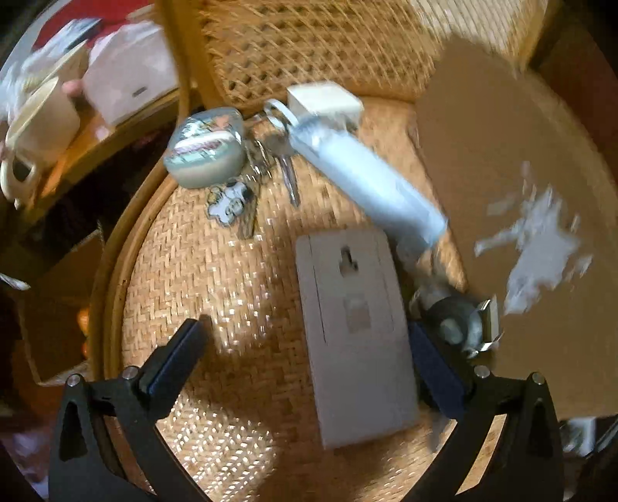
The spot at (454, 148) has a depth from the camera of 12 centimetres.
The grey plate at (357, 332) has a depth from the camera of 10 centimetres.
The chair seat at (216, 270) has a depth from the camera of 13 centimetres.
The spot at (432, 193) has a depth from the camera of 15 centimetres.
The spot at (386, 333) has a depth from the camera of 10 centimetres.
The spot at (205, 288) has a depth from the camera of 12 centimetres.
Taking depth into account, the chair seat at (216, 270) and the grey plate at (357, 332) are 8 centimetres apart.
